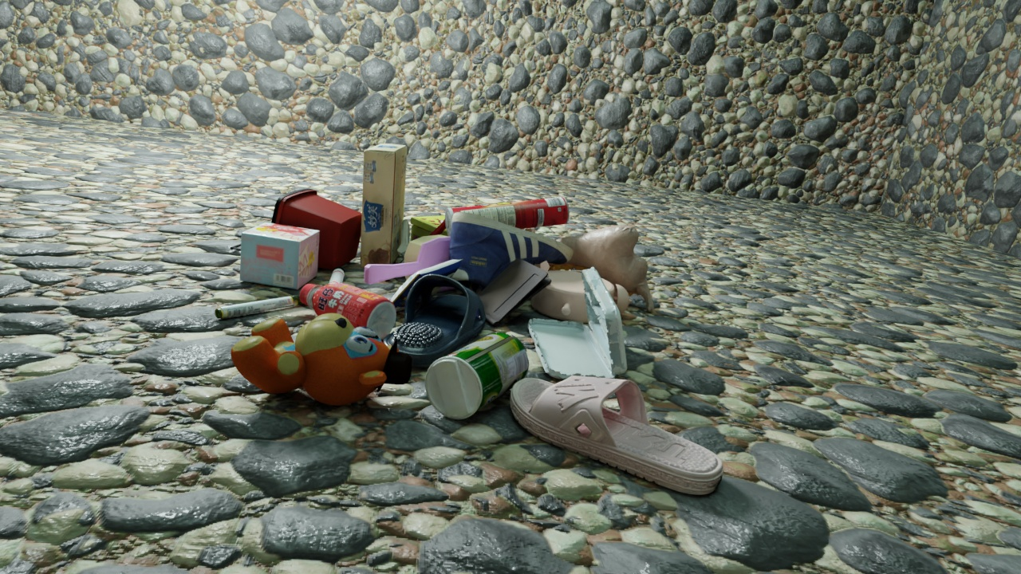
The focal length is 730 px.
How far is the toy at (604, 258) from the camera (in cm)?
130.9
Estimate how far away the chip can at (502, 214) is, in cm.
128.6
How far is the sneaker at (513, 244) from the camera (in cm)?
120.4
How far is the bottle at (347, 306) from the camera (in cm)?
96.5
